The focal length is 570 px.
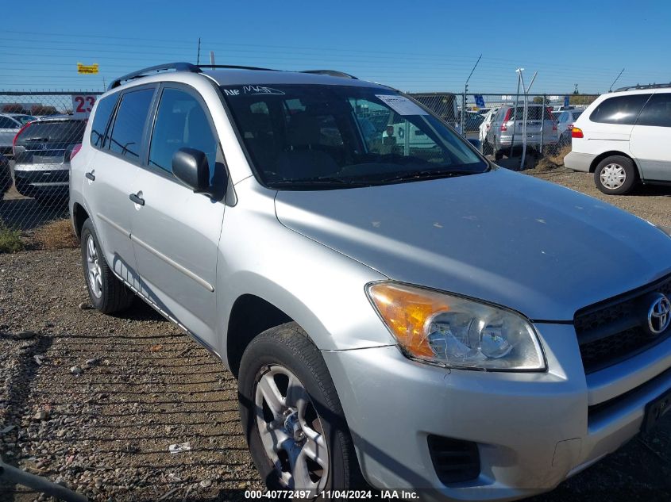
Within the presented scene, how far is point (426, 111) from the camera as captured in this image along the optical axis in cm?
395

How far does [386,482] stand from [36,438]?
80.9 inches

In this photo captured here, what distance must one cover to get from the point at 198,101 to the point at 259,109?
36 cm

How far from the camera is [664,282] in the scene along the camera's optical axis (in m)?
2.27

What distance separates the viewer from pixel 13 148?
9477 mm

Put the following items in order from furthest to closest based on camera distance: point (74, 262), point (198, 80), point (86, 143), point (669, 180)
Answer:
point (669, 180), point (74, 262), point (86, 143), point (198, 80)

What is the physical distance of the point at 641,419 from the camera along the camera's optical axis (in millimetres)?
2045

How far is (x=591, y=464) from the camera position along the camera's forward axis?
196 centimetres

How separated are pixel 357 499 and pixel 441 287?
84 cm

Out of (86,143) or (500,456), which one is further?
(86,143)

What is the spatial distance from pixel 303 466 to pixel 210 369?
5.50 feet

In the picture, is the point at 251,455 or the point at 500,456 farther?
the point at 251,455

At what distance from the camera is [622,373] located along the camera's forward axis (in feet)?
6.46

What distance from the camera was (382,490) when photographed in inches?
76.5

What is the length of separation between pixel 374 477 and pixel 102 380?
2.35m

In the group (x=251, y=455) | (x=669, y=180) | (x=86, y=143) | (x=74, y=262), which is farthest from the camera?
(x=669, y=180)

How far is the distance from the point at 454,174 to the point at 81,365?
2.74 m

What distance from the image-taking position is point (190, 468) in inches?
108

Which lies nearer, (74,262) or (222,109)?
(222,109)

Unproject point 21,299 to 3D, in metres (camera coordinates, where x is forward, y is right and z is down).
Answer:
(5.12, -2.84, 0.44)

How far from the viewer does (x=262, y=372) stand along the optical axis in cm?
239

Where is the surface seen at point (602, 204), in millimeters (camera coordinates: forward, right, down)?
(3023, 1427, -251)

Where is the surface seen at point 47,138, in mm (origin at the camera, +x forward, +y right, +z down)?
(9172, -4677, -1829)
